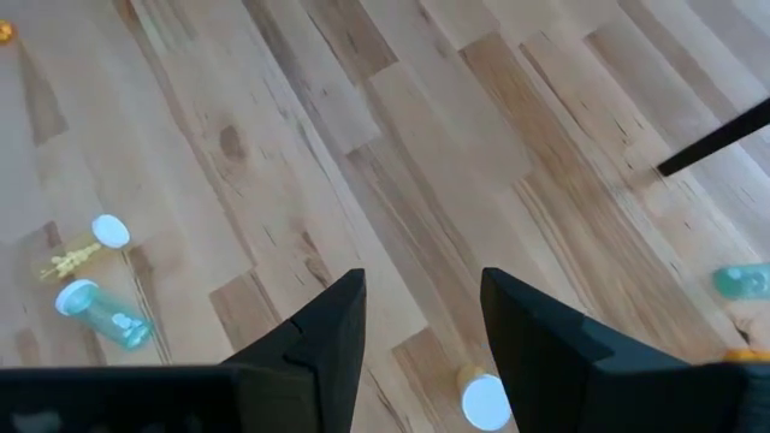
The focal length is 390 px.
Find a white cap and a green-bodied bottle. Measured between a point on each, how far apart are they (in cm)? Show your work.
White cap: at (108, 227), depth ~ 28.9 cm
Green-bodied bottle: at (741, 282), depth ~ 26.8 cm
Offset across the image ~ 45.6 cm
Depth offset = 28.9 - 26.8 = 2.1 cm
Total distance = sqrt(offset across the image**2 + depth offset**2) = sqrt(45.6**2 + 2.1**2) = 45.6 cm
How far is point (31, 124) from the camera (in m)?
0.332
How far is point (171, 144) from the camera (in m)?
0.320
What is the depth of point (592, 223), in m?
0.284
